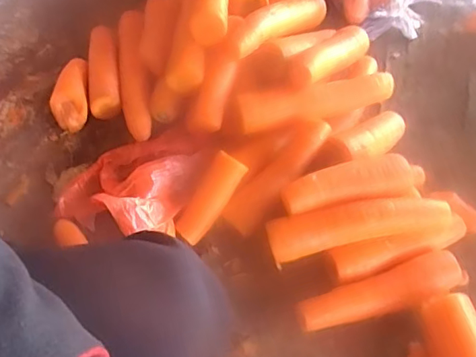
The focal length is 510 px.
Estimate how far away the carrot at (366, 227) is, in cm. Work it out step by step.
Edges: (268, 244), (445, 202)
True size ≈ 17.8 cm
Size in pixels = √((445 − 268)² + (244 − 202)²) = 182 px
Depth = focal length × true size ÷ size in pixels = 510 × 17.8 ÷ 182 = 49.9 cm
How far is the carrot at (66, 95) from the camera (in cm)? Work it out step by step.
Edges: (71, 59), (74, 133)
True size ≈ 9.5 cm
Size in pixels = √((74 − 71)² + (133 − 59)²) = 74 px
Depth = focal length × true size ÷ size in pixels = 510 × 9.5 ÷ 74 = 65.5 cm
